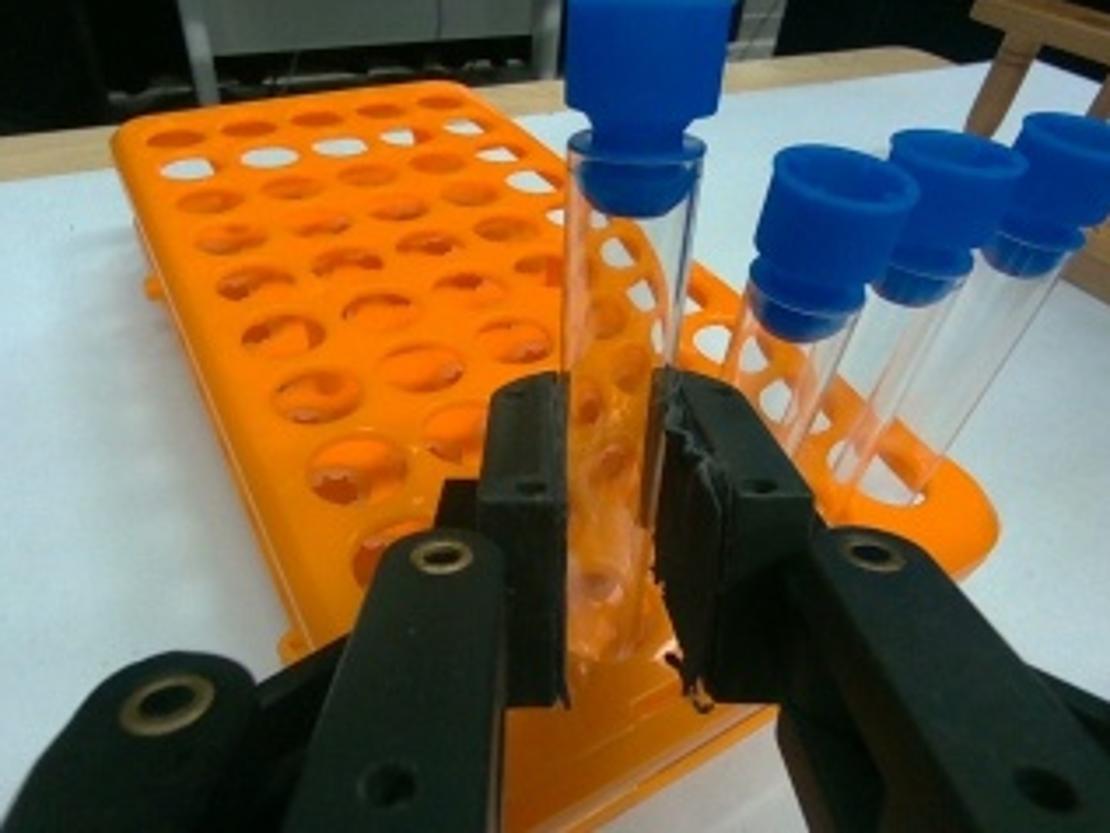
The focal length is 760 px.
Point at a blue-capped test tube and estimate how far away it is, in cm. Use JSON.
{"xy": [1083, 155], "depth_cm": 9.9}
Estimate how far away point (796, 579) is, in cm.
7.4
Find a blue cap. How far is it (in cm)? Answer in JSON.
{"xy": [842, 194], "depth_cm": 8.9}
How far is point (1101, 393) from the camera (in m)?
0.256
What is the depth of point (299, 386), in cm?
15.6
